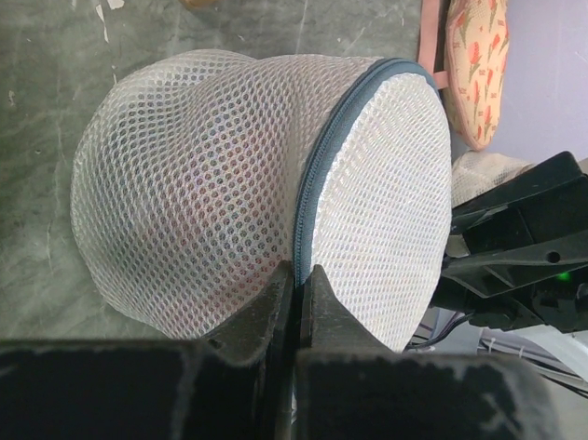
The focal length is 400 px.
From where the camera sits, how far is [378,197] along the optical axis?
0.175 m

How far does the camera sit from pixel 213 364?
4.0 centimetres

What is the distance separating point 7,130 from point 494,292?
1.024 feet

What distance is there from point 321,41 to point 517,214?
0.699 ft

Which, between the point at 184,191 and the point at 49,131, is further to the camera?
the point at 49,131

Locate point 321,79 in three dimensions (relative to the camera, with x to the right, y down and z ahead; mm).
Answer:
(10, -50, 143)

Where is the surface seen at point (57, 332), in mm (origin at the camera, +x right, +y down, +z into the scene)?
(-122, 58, 214)

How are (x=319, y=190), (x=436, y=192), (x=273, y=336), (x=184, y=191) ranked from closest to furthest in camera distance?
(x=273, y=336) → (x=319, y=190) → (x=184, y=191) → (x=436, y=192)

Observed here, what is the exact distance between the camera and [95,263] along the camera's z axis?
19.4 centimetres

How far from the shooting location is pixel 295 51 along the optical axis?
1.057ft

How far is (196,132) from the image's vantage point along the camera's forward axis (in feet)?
0.512

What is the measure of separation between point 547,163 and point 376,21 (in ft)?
0.765

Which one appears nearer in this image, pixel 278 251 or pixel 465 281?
pixel 278 251

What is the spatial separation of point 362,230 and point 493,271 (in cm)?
14.6

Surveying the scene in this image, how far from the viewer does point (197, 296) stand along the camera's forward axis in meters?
0.159

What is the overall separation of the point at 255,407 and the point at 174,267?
0.115 meters

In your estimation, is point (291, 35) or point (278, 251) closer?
point (278, 251)

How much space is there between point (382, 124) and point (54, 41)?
16.4 centimetres

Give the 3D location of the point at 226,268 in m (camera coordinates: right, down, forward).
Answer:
(-0.024, 0.018, 0.148)

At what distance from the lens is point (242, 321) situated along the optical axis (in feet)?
0.292

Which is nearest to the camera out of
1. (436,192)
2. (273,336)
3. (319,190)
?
(273,336)

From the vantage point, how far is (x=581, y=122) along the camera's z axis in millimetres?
603

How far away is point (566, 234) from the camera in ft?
0.818
